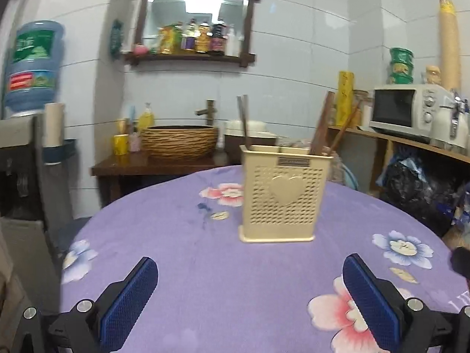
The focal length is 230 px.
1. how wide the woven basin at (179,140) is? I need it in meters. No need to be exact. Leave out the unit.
0.15
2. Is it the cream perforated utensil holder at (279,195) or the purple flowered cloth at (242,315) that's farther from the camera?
cream perforated utensil holder
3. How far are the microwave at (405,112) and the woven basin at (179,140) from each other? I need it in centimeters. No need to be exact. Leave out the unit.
103
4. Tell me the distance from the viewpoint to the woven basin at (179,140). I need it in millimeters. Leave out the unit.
892
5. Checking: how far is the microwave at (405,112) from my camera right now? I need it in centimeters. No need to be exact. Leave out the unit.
85
